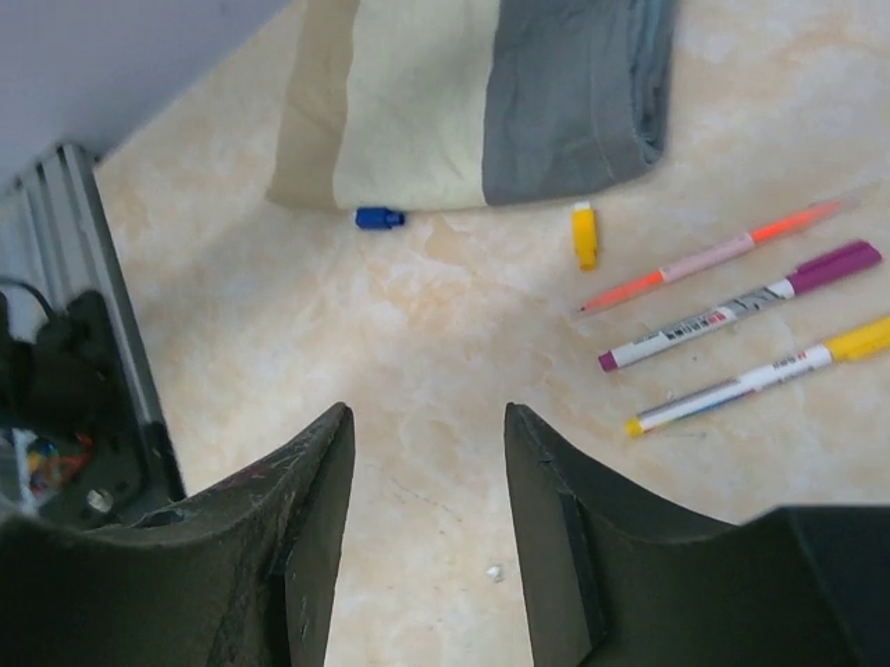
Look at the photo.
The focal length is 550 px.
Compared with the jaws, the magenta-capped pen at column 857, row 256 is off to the right.
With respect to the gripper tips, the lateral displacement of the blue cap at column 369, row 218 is 4.7 cm left.
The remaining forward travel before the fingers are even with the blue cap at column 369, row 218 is 22.1 cm.
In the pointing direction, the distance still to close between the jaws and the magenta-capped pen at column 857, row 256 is 11.6 cm.
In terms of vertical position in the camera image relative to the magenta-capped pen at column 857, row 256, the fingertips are further down.
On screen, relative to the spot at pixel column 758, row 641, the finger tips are higher.
